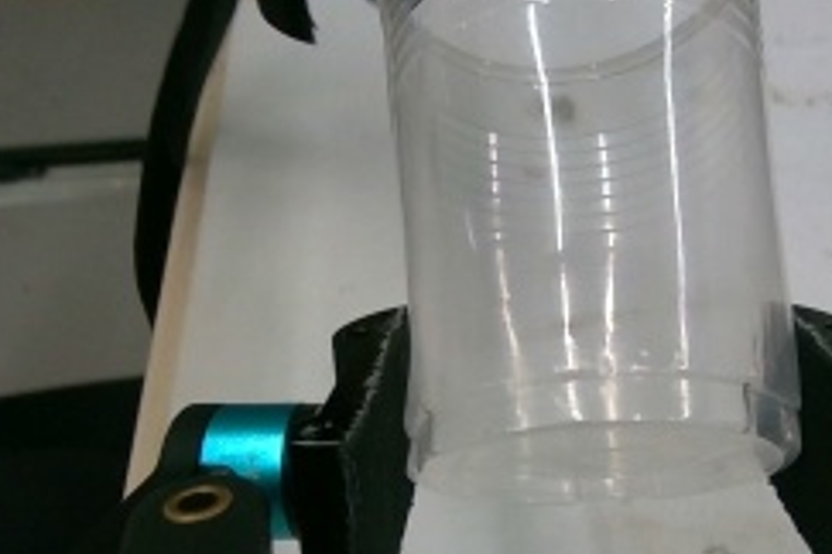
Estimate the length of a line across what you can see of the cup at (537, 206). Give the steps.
True size ~ 4.4 cm
Edges: (404, 218), (769, 187)
Size in pixels = sqrt((769 - 404)**2 + (218 - 187)**2) = 366 px
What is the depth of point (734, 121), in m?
0.086
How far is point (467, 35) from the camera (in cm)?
8.4
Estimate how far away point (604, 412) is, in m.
0.077
